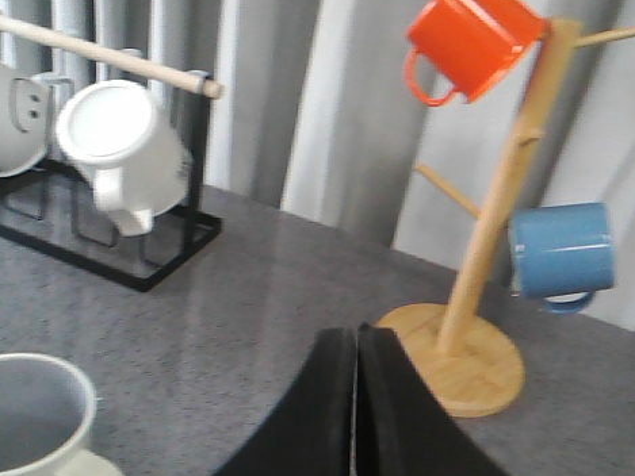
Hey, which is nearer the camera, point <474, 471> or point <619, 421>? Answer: point <474, 471>
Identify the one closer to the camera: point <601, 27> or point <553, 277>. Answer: point <553, 277>
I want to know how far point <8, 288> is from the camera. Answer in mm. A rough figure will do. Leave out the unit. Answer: 565
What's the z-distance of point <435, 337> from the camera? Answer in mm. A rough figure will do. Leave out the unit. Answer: 582
